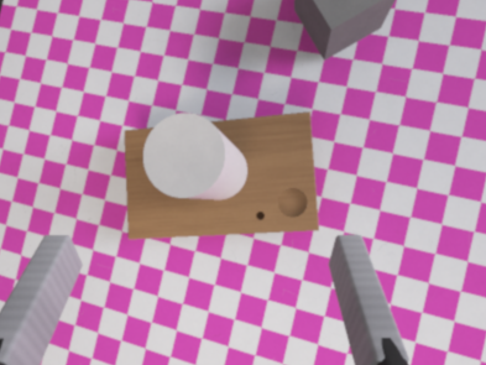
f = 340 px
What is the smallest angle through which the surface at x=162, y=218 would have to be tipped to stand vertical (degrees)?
90°
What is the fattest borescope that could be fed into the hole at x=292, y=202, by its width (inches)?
0.6 in
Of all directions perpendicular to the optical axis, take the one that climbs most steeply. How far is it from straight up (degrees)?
81°
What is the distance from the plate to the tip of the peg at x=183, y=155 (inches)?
2.5 in
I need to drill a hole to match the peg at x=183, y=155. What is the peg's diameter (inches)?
1.3 in
